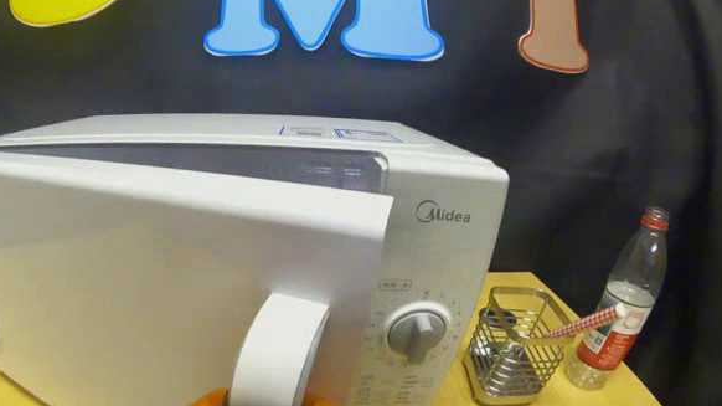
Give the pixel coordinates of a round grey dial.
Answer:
(414, 330)

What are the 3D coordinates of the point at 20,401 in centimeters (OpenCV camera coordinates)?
(-26.9, 18.8, 20.5)

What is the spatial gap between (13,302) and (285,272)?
18.0 centimetres

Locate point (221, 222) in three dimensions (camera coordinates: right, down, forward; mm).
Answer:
(-41, 7, 116)

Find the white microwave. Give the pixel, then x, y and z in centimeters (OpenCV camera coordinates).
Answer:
(252, 270), at (-3.3, 2.3, 11.9)

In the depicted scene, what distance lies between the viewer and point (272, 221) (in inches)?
4.49

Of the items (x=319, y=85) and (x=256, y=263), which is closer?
(x=256, y=263)

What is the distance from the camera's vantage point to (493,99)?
53.2 cm

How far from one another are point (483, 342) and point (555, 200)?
319 mm

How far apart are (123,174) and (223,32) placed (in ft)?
1.484

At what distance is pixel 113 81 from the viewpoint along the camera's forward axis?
0.487 meters

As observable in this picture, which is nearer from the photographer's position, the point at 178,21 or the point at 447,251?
the point at 447,251

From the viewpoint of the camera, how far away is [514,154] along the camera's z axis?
0.551m

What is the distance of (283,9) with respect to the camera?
0.483 meters

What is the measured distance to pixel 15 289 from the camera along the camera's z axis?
155mm

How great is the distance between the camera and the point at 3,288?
0.523 ft

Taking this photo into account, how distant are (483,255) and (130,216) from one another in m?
0.172

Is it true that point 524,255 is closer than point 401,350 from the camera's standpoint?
No

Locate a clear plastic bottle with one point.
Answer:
[619,306]

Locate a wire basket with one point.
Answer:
(514,354)

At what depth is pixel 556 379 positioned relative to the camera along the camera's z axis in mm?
340
